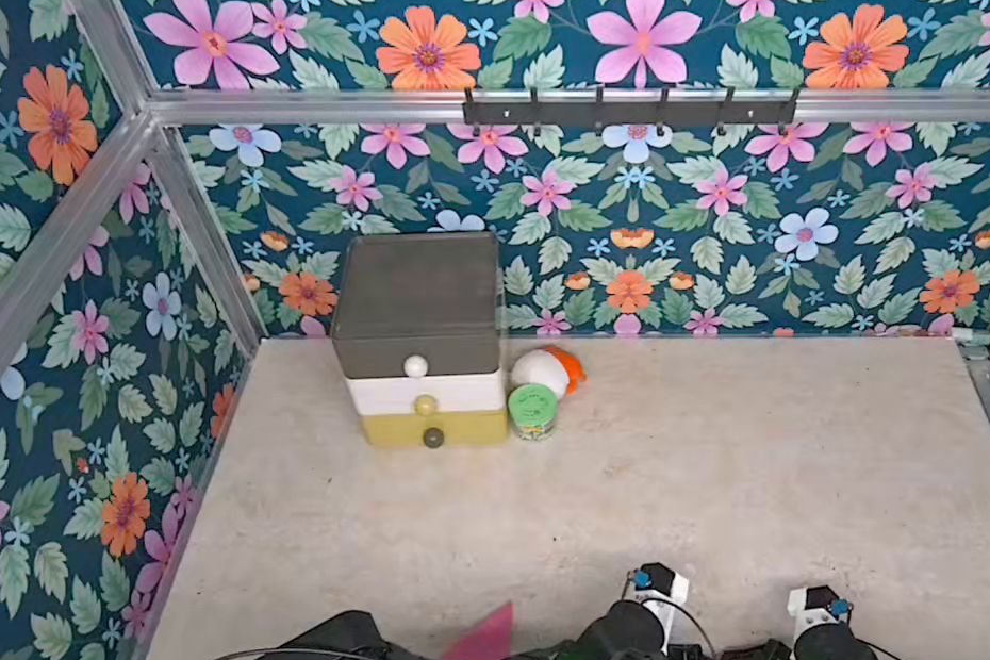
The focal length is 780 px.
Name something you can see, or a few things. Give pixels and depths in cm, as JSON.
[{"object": "green lidded can", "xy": [533, 410], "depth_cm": 107.0}, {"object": "black hook rail", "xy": [535, 114], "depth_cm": 93.1}, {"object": "orange white plush toy", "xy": [543, 364], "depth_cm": 111.9}, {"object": "small drawer cabinet", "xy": [418, 348], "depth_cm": 95.6}]
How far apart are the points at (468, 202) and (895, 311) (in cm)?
67.8
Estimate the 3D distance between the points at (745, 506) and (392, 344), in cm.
50.3
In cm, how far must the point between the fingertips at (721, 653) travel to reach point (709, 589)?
9.1
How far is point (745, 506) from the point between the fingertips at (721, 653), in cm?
22.1
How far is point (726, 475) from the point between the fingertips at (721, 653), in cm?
26.7
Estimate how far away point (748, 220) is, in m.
1.109
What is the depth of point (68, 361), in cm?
85.2
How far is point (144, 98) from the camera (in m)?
0.927
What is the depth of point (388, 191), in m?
1.059
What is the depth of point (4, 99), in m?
0.747
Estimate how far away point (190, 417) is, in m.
1.095
